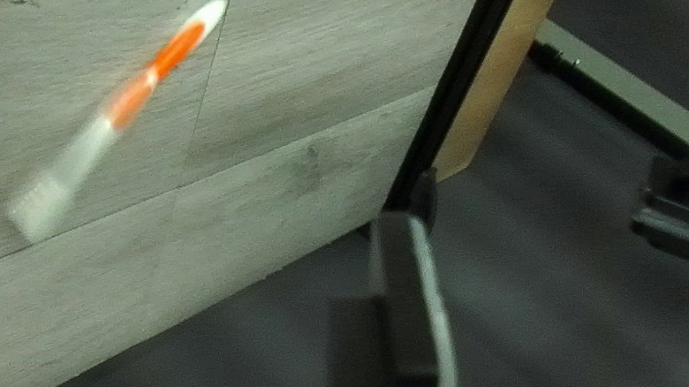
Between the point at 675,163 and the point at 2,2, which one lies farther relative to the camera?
the point at 2,2

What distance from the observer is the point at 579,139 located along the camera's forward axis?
1.09m

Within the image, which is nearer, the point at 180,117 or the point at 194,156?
the point at 180,117

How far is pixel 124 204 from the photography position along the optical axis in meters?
0.57

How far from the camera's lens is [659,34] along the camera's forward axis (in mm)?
1060

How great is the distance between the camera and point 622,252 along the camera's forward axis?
0.98 metres

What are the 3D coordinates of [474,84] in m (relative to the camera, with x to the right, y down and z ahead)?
(0.118, -0.098, 0.874)

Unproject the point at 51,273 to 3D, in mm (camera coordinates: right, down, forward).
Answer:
(-174, 48, 559)

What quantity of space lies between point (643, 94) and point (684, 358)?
12.57 inches

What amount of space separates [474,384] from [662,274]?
0.26 m

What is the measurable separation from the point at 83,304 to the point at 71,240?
70 millimetres

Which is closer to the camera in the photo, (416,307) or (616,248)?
(416,307)

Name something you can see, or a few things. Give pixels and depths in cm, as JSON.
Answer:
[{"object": "toothbrush", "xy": [133, 106], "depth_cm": 51.0}]

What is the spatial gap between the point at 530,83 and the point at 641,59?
126mm

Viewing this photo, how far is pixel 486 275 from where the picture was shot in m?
0.93

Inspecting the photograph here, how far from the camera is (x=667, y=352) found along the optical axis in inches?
35.67

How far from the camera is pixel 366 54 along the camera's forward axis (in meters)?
0.68

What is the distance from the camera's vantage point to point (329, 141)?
72.6 centimetres
